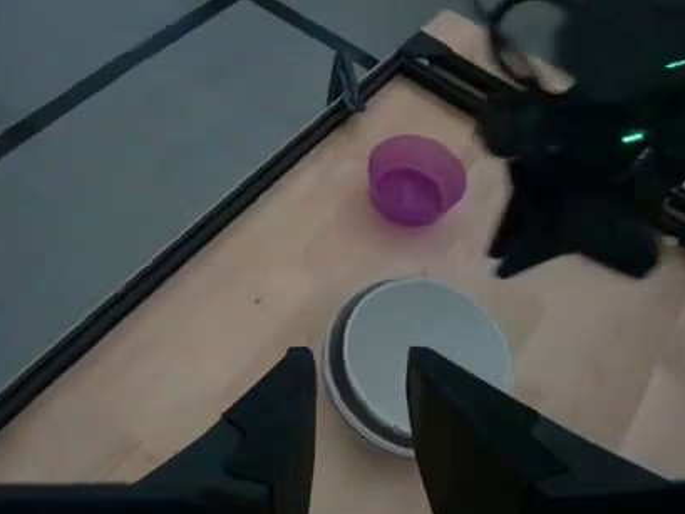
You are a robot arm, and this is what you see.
Query: How distant is the small purple bowl at (x=416, y=179) from the point at (x=419, y=503) (centimetres)? Digits only.
Result: 39.0
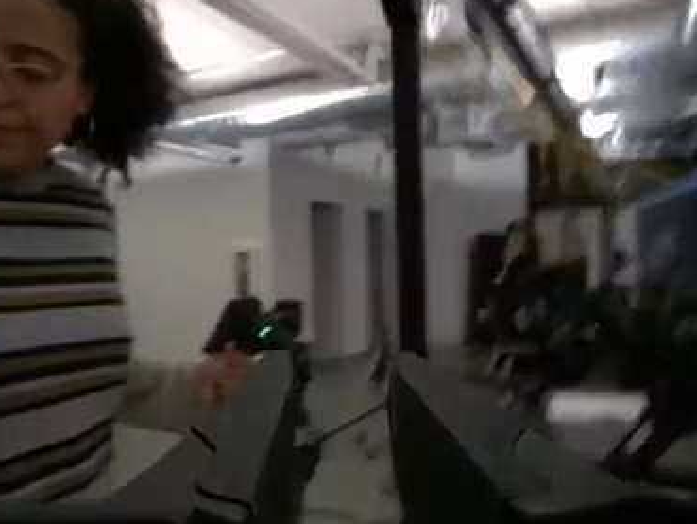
Query: How distant is the point at (x=386, y=445) from the point at (x=248, y=231) (centimetres)? Digits only.
Result: 215.9
